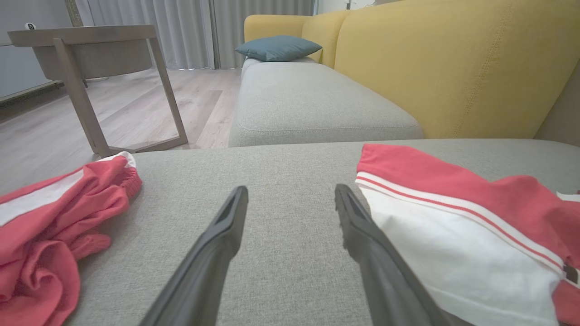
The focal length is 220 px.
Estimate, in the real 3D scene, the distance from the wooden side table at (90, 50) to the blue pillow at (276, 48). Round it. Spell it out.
One hundred eleven centimetres.
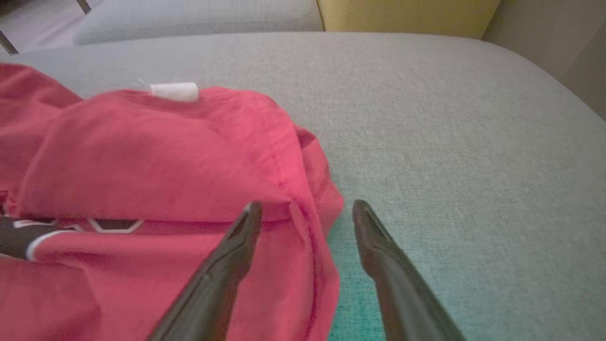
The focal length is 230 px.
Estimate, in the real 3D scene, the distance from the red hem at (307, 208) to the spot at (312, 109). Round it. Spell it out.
Twelve centimetres.
